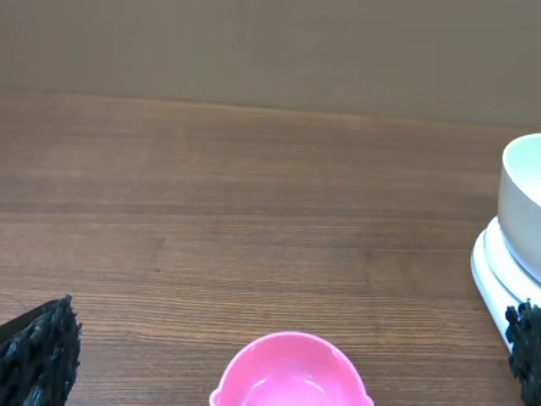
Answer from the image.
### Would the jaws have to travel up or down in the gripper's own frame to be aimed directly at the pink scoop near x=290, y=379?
down

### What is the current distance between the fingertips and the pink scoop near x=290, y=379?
18.1 centimeters

